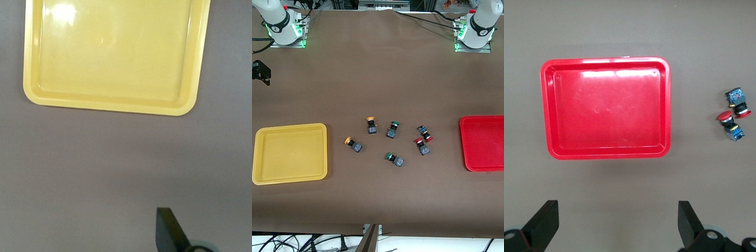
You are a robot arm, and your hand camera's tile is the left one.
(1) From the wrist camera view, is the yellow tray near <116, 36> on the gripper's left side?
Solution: no
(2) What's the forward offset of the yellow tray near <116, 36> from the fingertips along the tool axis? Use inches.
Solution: Estimated 15.2 inches.
